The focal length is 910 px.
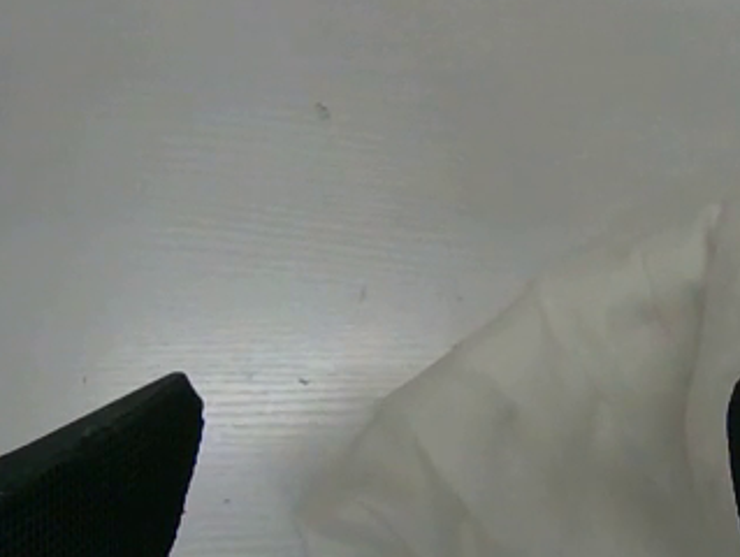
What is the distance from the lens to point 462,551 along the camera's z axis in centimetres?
37.1

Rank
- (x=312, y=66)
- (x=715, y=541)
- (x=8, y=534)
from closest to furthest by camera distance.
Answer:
1. (x=8, y=534)
2. (x=715, y=541)
3. (x=312, y=66)

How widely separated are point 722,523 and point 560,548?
7.1 centimetres

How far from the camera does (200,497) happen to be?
1.233 ft

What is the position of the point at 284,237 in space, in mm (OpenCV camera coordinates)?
(-35, -17, 392)

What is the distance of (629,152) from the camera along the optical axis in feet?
1.300

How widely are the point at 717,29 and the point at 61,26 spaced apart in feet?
0.952

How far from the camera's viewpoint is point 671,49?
40.4cm

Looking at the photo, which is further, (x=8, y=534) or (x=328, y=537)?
(x=328, y=537)

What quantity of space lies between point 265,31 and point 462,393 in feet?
0.585

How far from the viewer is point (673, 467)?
1.229 ft

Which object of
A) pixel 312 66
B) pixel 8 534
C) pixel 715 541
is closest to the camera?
pixel 8 534

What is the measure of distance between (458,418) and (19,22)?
25.0 cm

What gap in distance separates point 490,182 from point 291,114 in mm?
90

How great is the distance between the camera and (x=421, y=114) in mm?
400

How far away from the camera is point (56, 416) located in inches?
15.01

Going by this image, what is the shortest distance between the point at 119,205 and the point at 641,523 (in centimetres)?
25.5

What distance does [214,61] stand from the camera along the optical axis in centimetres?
40.4

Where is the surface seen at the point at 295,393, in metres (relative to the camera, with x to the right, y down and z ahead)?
(-0.029, 0.047, 0.381)

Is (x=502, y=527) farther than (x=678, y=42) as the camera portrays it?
No

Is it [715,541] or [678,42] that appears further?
[678,42]

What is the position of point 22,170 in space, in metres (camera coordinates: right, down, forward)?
(-0.142, -0.044, 0.397)

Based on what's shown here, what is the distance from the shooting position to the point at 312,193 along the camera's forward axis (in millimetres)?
394
